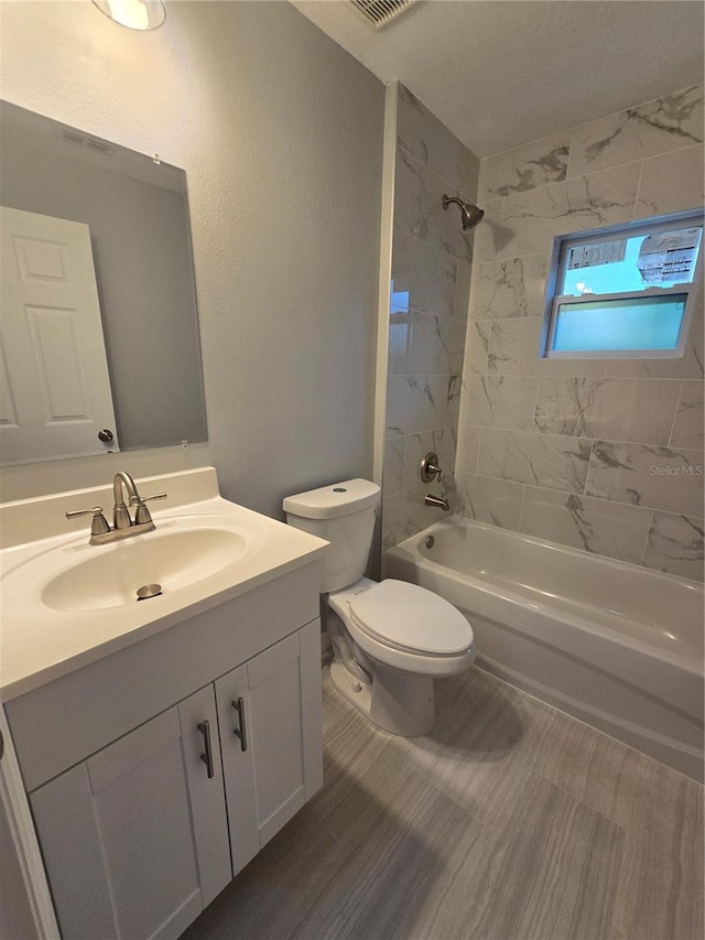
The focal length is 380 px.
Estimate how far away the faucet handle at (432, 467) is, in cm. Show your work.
Edges: (430, 451), (430, 483)
Physical size ≈ 16.6 cm
Size in pixels = 483 - 451 = 32 px
Distance = focal length × physical size / size in pixels = 380 × 16.6 / 32 = 197.1 cm
